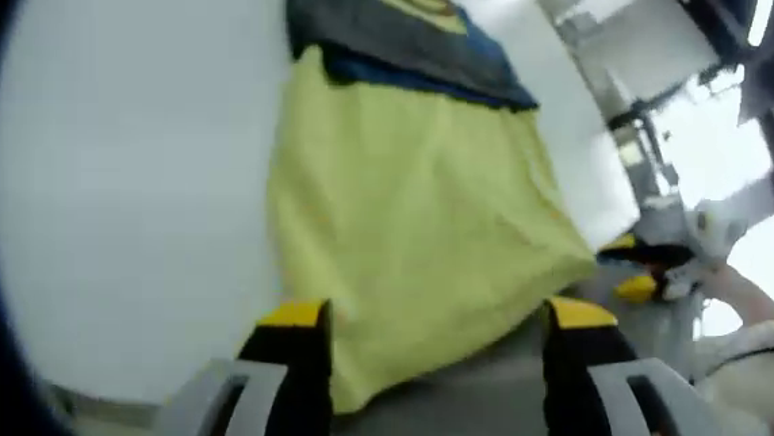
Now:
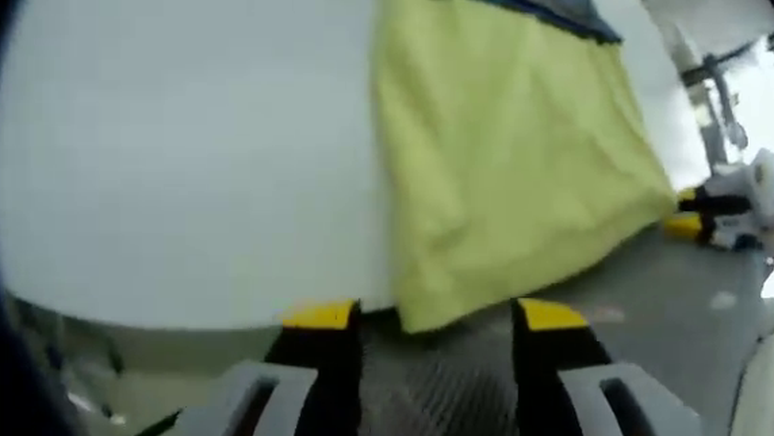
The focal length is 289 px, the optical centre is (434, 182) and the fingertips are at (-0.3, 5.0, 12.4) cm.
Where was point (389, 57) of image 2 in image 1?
[285, 160]
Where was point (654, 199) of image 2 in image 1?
[568, 265]
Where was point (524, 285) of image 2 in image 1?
[425, 366]
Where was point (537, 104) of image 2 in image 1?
[441, 191]
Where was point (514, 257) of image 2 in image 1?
[415, 343]
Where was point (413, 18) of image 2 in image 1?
[312, 114]
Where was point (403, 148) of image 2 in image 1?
[297, 253]
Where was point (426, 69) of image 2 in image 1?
[322, 171]
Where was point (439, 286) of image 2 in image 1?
[345, 371]
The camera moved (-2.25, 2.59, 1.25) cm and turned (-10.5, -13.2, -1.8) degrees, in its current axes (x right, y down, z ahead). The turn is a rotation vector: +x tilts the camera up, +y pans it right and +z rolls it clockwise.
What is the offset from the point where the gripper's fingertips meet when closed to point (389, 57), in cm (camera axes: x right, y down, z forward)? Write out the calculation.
In image 1: (285, 160)
Lens distortion: too large to triangulate
Depth ≈ 15.1 cm
Right of the camera ≈ -2.6 cm
Down from the camera ≈ -7.1 cm
Offset = (right, down, depth) − fingertips = (-2.6, -7.1, 15.1) − (-0.3, 5.0, 12.4) = (-2.3, -12.1, 2.7) cm
Between the fingers? no
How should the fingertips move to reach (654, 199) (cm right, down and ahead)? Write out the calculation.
In image 1: (568, 265)
Lens distortion: too large to triangulate
Depth ≈ 23.6 cm
Right of the camera ≈ 22.8 cm
Down from the camera ≈ 1.8 cm
Offset = (right, down, depth) − fingertips = (22.8, 1.8, 23.6) − (-0.3, 5.0, 12.4) = (23.1, -3.2, 11.2) cm
Between the fingers? no
